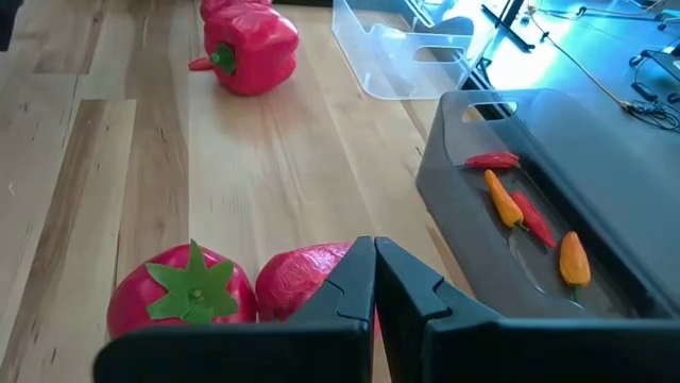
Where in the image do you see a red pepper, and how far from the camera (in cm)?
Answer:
(303, 279), 16.8 cm
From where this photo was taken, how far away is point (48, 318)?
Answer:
19.1 cm.
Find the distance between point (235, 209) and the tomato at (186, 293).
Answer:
11.3 cm.
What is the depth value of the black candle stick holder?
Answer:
I'd need a view that shows the black candle stick holder, and this one doesn't.
